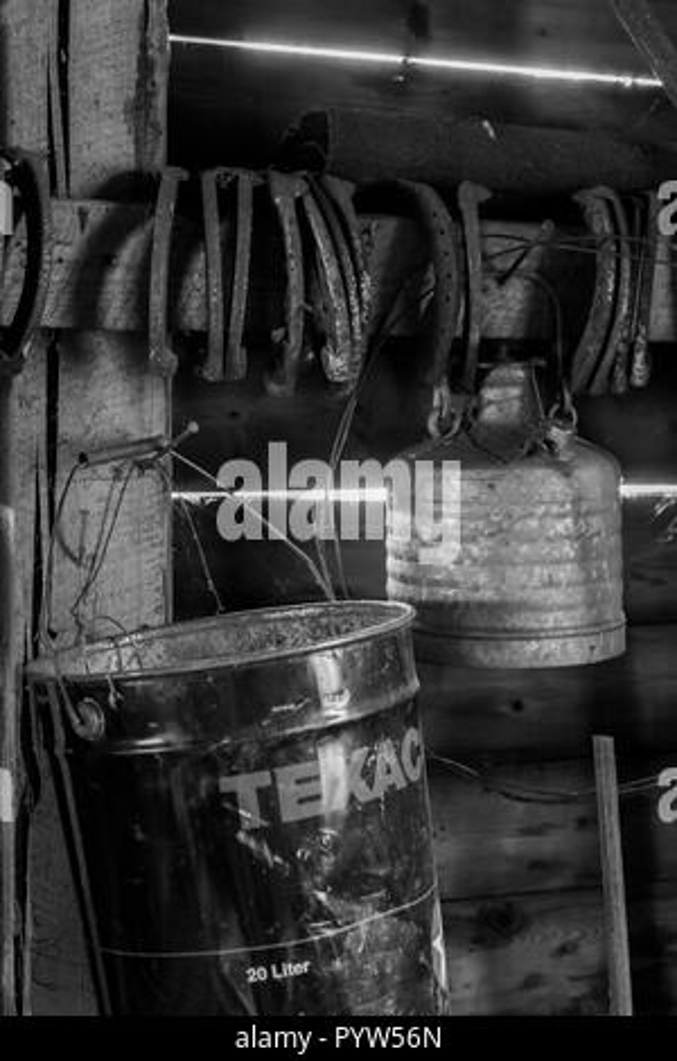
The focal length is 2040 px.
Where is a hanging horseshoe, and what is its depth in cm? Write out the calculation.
Position in the image: (294, 285)
Edges: (287, 393), (289, 174)
Apparent span = √((289 - 287)² + (393 - 174)²) = 219 px
Physical span ≈ 16.2 cm
Depth = focal length · physical span / apparent span = 2040 · 16.2 / 219 = 150.9 cm
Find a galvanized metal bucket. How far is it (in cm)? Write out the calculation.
Position in the image: (256, 811)
Edges: (183, 626), (328, 1010)
Apparent span = √((328 - 183)² + (1010 - 626)²) = 410 px
Physical span ≈ 27.9 cm
Depth = focal length · physical span / apparent span = 2040 · 27.9 / 410 = 138.8 cm
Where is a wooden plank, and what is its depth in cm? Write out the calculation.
Position in the image: (612, 879)
Edges: (603, 737), (621, 1014)
Apparent span = √((621 - 603)² + (1014 - 737)²) = 278 px
Physical span ≈ 23.8 cm
Depth = focal length · physical span / apparent span = 2040 · 23.8 / 278 = 174.6 cm
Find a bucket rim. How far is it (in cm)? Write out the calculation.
Position in the image: (229, 660)
Edges: (25, 673), (414, 615)
Apparent span = √((414 - 25)² + (673 - 615)²) = 393 px
Physical span ≈ 28.1 cm
Depth = focal length · physical span / apparent span = 2040 · 28.1 / 393 = 145.9 cm
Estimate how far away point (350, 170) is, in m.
1.576
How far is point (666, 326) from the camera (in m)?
1.646
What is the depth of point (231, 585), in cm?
175.1
